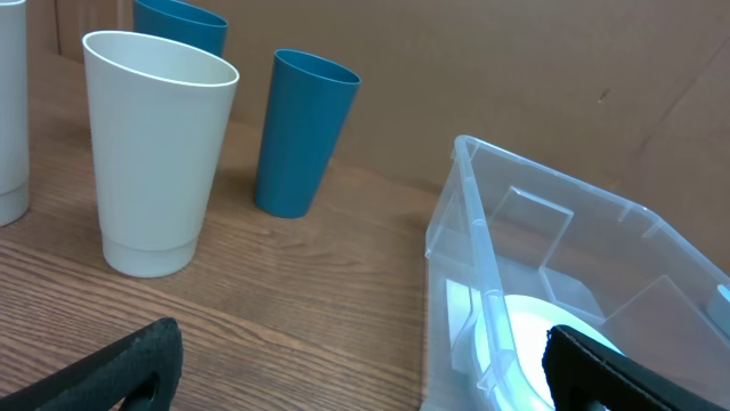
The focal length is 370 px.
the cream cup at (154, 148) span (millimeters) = 177
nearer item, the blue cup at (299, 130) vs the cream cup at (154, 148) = cream cup
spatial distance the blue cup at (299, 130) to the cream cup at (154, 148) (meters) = 0.155
